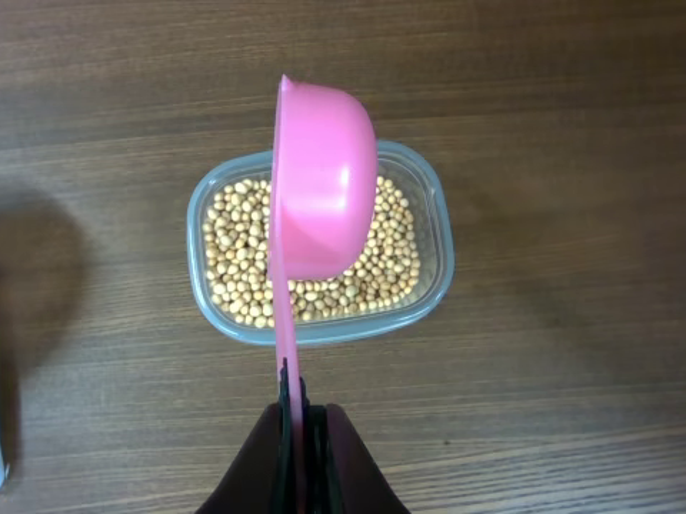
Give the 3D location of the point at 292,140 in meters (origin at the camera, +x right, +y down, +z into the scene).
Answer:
(-0.015, -0.035, 0.138)

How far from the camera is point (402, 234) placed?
0.32 m

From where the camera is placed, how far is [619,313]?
36.9cm

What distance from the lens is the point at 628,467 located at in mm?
353

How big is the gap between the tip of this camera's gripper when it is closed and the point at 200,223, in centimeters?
20.7

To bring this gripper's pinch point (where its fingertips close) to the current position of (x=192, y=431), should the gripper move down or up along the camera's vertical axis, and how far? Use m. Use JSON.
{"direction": "down", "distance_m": 0.092}

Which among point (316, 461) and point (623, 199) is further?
point (623, 199)

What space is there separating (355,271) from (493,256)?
0.12 meters

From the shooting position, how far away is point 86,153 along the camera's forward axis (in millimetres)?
347

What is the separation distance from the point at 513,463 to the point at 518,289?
12.7cm

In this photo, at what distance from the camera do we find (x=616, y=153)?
38.7 centimetres

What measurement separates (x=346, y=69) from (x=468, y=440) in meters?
0.30

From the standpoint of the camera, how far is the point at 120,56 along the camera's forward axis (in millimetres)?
360

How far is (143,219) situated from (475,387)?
0.919 ft

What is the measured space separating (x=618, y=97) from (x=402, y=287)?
0.821 ft

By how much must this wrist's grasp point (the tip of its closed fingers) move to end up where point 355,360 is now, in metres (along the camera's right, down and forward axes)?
(0.016, 0.042, 0.251)

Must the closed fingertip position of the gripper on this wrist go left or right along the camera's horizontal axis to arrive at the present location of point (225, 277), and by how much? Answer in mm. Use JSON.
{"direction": "left", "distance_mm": 63}

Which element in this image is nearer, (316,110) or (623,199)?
(316,110)

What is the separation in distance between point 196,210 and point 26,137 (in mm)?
186

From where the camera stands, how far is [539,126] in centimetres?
38.5

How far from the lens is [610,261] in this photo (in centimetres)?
37.4

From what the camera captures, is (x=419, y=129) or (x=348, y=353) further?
(x=419, y=129)

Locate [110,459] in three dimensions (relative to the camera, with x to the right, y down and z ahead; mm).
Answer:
(-167, 146, 319)

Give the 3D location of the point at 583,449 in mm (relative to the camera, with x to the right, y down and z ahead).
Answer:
(175, 141, 352)

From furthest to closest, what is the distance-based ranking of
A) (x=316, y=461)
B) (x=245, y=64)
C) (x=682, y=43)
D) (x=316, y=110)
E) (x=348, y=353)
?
(x=682, y=43)
(x=245, y=64)
(x=348, y=353)
(x=316, y=110)
(x=316, y=461)

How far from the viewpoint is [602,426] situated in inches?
14.00

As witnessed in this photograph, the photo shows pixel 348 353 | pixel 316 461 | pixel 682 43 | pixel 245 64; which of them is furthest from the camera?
pixel 682 43
